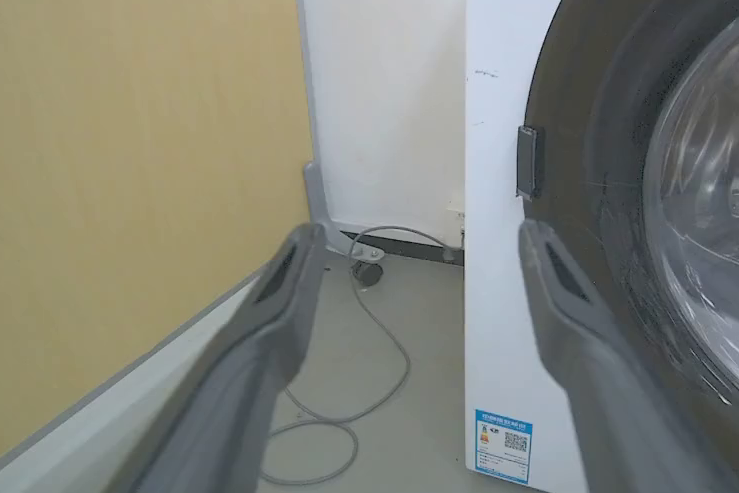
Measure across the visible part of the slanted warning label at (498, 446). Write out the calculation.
Physical span ~ 6.9 cm
Edge pixels: (475, 444), (531, 450)
Apparent span = sqrt((531 - 475)**2 + (450 - 444)**2) = 56 px
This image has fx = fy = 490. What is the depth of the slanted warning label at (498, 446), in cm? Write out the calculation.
Distance from the camera = focal length * physical span / apparent span = 490 * 6.9 / 56 = 60.4 cm
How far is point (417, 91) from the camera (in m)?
0.995
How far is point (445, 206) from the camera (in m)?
1.086
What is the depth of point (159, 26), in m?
0.714
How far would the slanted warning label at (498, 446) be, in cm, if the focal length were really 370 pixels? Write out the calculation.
Distance from the camera = focal length * physical span / apparent span = 370 * 6.9 / 56 = 45.6 cm
